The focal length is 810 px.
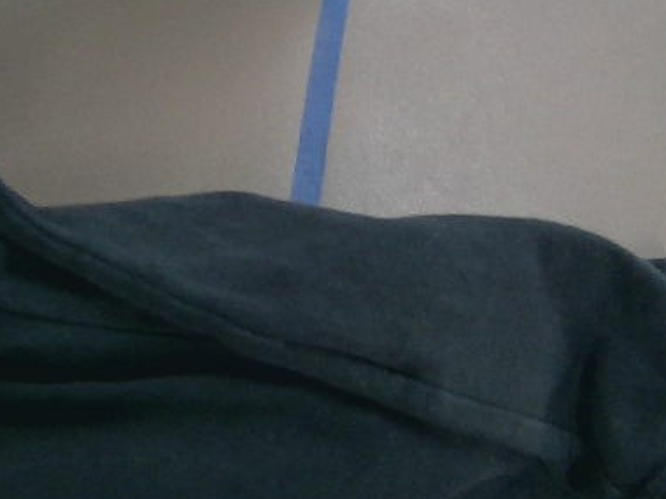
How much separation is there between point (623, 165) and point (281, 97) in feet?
0.43

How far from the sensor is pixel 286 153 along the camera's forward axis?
0.27m

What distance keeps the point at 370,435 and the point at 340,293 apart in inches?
1.47

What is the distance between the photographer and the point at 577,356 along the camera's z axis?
22.3 cm

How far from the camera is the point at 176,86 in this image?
27.1cm

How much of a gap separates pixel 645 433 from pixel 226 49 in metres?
0.18

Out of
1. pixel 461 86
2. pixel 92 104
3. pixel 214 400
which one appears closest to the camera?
pixel 214 400

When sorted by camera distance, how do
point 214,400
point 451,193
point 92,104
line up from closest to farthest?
point 214,400
point 92,104
point 451,193

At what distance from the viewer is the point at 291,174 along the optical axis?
26.8cm

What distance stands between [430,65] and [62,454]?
0.19m

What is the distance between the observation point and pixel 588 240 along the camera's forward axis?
0.721 ft

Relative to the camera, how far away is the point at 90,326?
8.01 inches

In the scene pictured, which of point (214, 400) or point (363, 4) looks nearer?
point (214, 400)

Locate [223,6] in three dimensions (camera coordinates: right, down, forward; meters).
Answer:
(-0.039, -0.087, 0.290)

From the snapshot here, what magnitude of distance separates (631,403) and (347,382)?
0.252 ft

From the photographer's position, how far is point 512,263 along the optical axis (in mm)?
218

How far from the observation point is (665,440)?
217mm

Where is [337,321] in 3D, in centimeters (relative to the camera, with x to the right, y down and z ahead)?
(0.1, 1.8, 20.7)

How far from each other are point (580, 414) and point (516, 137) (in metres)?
0.12

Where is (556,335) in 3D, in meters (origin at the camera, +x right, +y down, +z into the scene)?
(0.060, 0.023, 0.221)

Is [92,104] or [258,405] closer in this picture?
[258,405]

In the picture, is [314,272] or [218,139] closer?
[314,272]

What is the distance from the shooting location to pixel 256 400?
0.21 meters
